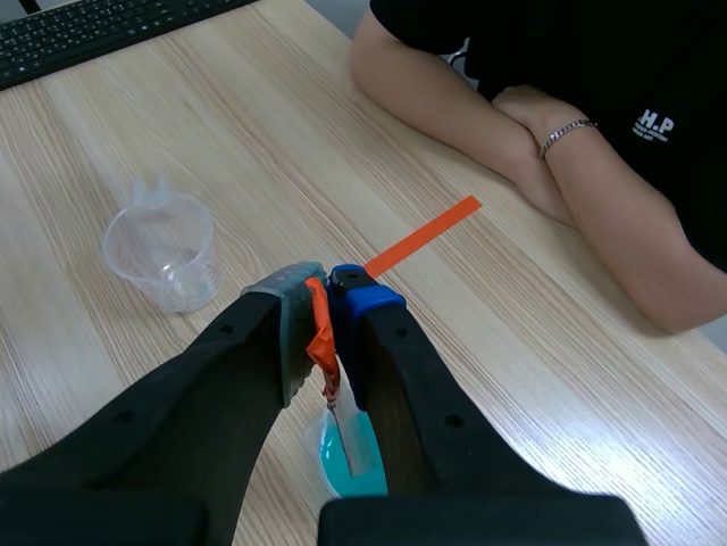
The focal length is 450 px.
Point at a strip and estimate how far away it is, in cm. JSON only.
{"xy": [468, 205], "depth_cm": 51.6}
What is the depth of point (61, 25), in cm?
63.7
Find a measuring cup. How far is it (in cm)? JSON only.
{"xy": [157, 247], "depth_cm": 46.0}
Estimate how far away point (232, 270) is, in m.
0.471
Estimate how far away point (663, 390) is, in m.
0.420
